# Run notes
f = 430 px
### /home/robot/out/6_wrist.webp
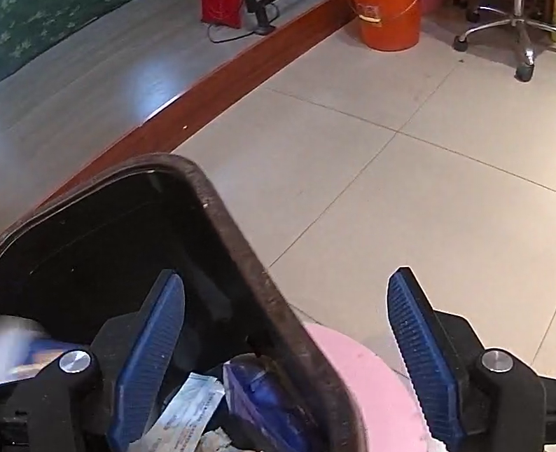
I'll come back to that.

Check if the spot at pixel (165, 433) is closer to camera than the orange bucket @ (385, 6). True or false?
true
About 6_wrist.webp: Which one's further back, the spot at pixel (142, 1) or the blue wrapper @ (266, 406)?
spot at pixel (142, 1)
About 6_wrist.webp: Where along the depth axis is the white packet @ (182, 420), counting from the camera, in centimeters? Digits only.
41.4
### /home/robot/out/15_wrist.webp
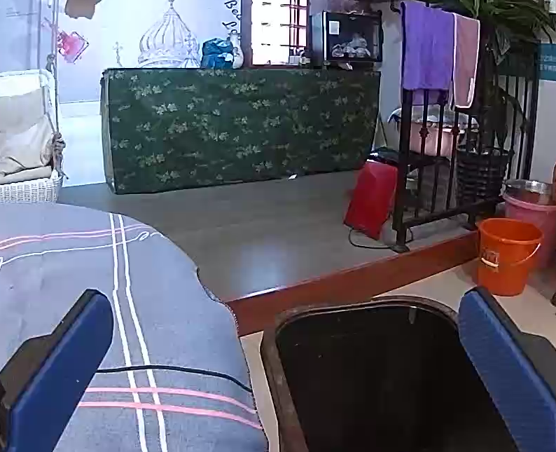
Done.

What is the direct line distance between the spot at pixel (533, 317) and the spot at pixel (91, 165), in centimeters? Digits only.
268.3
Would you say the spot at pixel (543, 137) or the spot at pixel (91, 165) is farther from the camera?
spot at pixel (91, 165)
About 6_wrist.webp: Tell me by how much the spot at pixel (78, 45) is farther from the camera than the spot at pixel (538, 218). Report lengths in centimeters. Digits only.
102.8
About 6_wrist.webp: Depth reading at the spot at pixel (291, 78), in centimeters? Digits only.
147.2
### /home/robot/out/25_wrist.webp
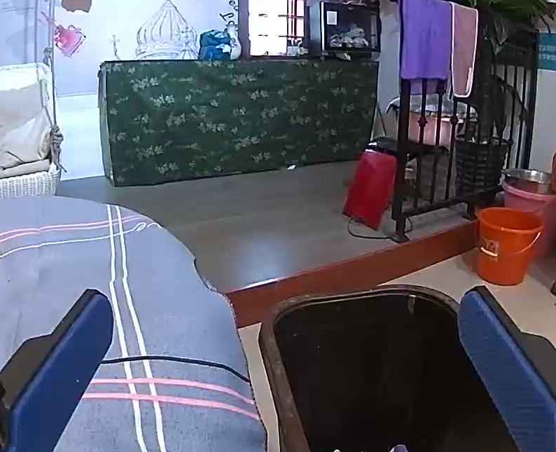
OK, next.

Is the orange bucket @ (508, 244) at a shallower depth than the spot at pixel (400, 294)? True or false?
false
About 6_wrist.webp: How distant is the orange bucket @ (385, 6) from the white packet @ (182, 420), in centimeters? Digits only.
139.3
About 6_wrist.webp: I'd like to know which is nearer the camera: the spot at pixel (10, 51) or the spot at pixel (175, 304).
spot at pixel (175, 304)
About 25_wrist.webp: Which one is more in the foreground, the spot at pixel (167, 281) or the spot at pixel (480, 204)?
spot at pixel (167, 281)
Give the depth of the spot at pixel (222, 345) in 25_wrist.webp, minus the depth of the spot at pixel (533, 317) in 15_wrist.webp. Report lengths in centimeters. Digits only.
-111.4
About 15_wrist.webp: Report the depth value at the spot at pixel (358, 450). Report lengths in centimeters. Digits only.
52.8
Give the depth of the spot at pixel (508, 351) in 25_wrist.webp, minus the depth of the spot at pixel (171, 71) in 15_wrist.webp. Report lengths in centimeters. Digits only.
-228.1
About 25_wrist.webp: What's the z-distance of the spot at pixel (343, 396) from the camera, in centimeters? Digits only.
50.3
